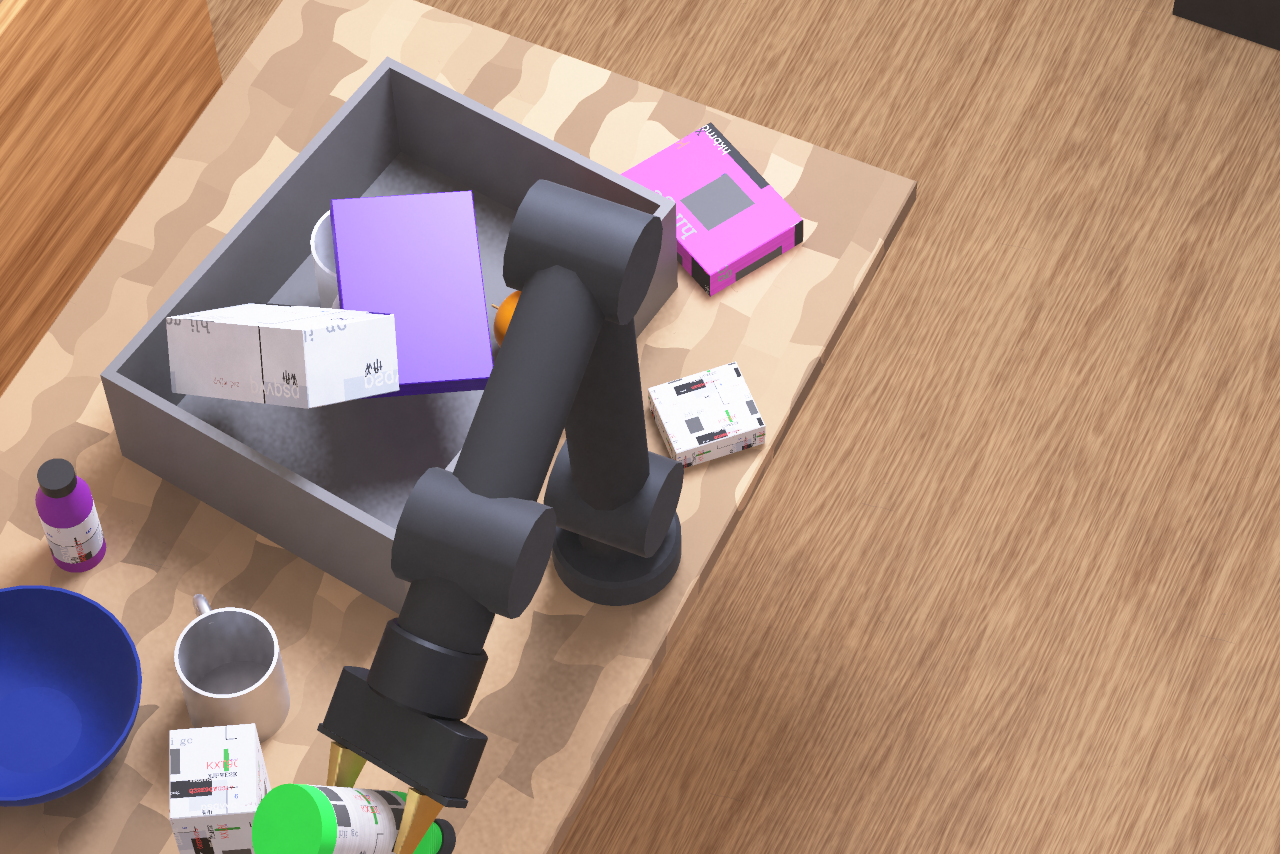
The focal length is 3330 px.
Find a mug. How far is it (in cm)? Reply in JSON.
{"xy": [232, 670], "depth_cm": 269.5}
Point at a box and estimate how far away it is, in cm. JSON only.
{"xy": [215, 788], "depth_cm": 243.0}
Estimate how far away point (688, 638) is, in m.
3.534
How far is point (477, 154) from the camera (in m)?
2.916
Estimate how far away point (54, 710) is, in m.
2.678
